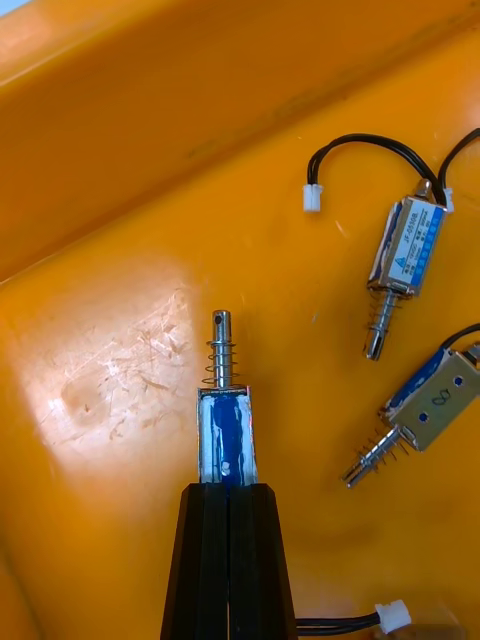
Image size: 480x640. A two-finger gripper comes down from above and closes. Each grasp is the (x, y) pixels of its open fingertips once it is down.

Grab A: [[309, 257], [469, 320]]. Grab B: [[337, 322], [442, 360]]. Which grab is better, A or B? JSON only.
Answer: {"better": "A", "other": "blocked"}

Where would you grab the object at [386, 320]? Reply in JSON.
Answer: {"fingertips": [[338, 267], [444, 299]]}

